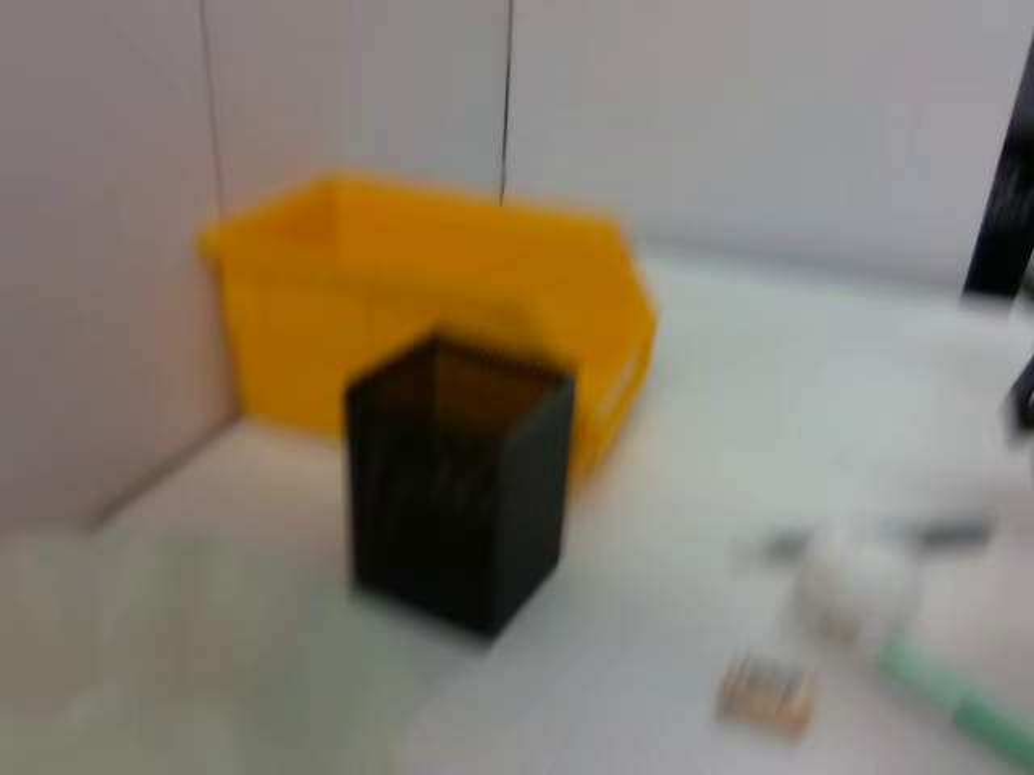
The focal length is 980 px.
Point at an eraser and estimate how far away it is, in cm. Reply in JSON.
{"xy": [768, 693], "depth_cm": 39.5}
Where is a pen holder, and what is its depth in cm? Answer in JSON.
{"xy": [461, 486], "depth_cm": 37.0}
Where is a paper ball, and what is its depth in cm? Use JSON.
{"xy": [857, 590], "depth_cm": 44.3}
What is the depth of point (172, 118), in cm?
47.9
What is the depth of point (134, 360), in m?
0.48
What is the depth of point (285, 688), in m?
0.37
